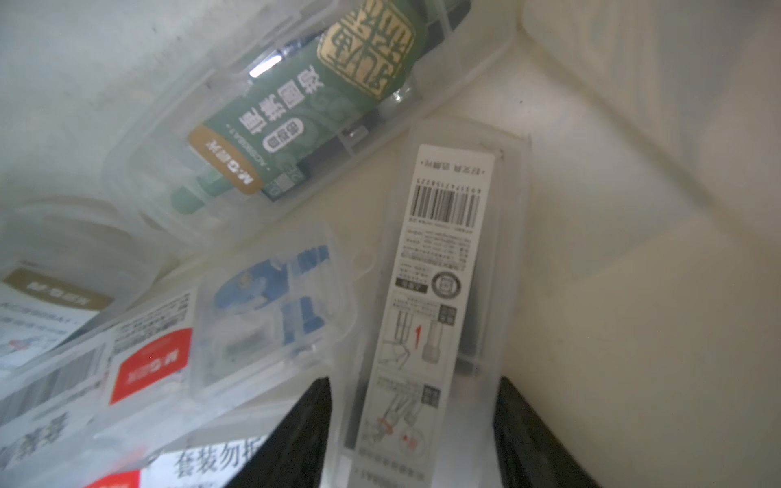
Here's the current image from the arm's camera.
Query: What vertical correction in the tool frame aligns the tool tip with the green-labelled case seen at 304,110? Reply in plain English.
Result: Move 82 mm up.
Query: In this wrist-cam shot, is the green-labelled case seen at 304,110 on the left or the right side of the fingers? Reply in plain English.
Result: Left!
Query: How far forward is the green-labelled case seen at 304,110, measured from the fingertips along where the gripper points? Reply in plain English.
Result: Close to 45 mm.
